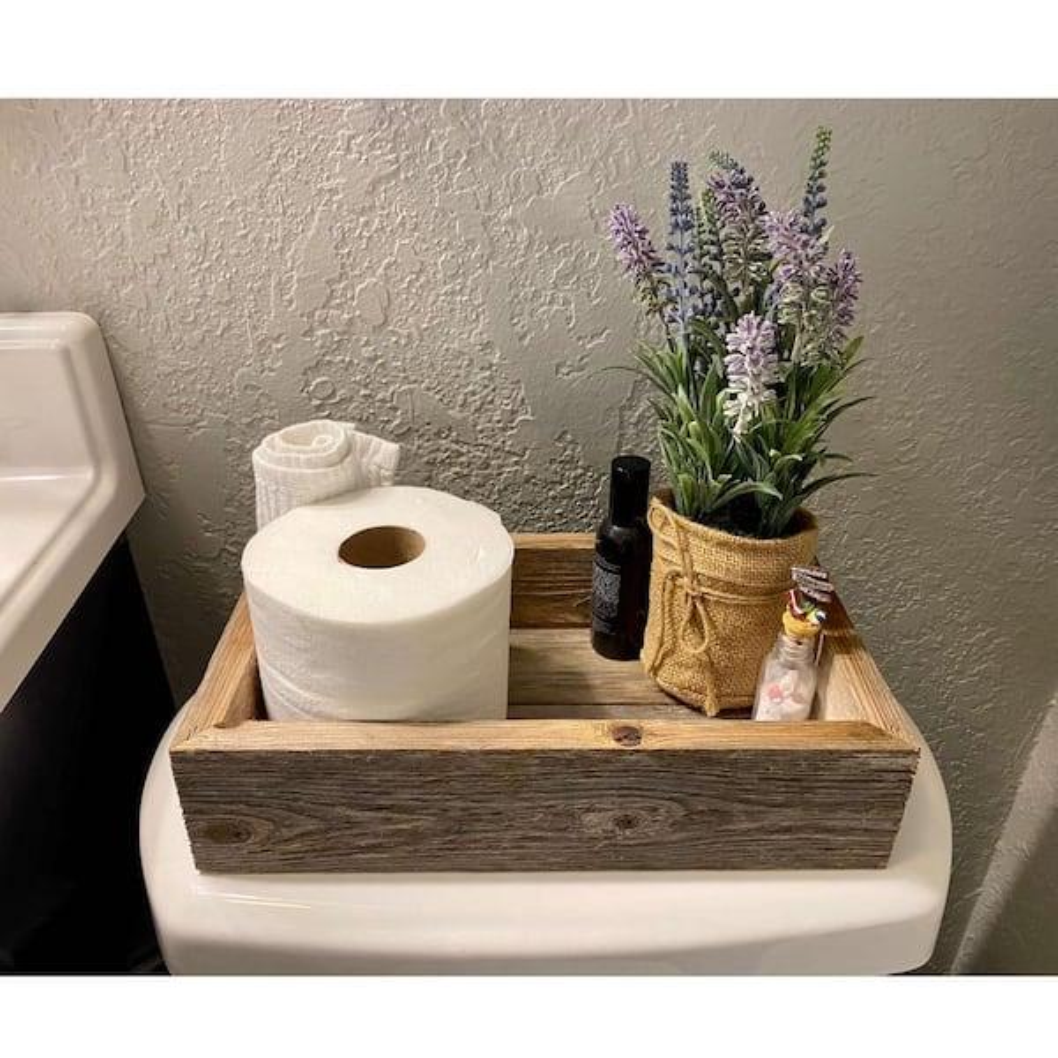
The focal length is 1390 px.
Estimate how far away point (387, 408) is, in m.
0.816
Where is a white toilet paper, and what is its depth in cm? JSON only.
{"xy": [383, 609], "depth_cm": 63.1}
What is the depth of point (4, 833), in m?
0.762
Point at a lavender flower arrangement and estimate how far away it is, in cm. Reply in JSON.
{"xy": [745, 344], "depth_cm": 62.9}
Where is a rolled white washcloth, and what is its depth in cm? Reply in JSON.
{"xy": [318, 466], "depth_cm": 70.6}
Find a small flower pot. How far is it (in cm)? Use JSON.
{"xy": [716, 605], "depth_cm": 71.6}
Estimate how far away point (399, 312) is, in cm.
78.7
